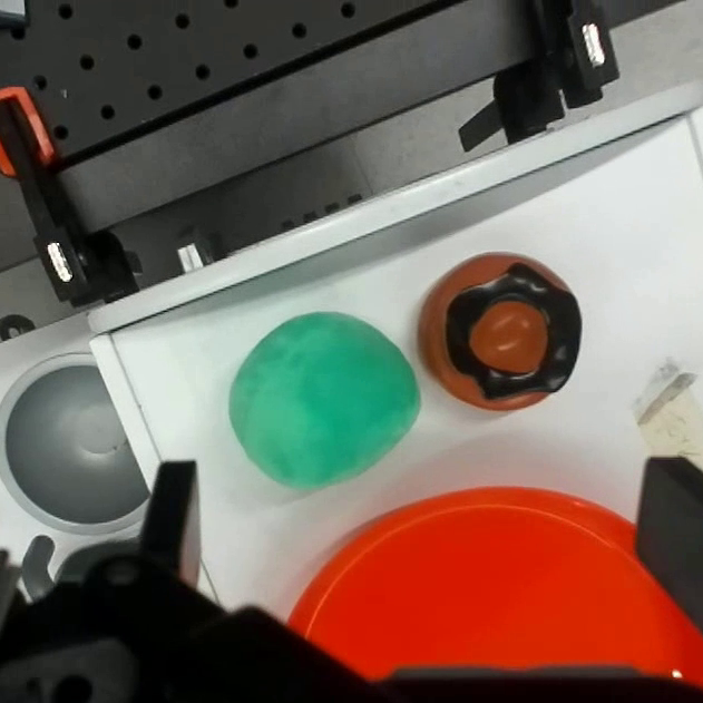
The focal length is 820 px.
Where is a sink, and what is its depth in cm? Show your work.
Position in the image: (64, 447)
Opposite edges: (28, 371), (95, 533)
Apparent size = √((95 − 28)² + (533 − 371)²) = 175 px
Physical size ≈ 15.7 cm
Depth = focal length × physical size ÷ apparent size = 820 × 15.7 ÷ 175 = 73.6 cm
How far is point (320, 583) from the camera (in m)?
0.33
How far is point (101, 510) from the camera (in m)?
0.74
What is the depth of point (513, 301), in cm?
30.1
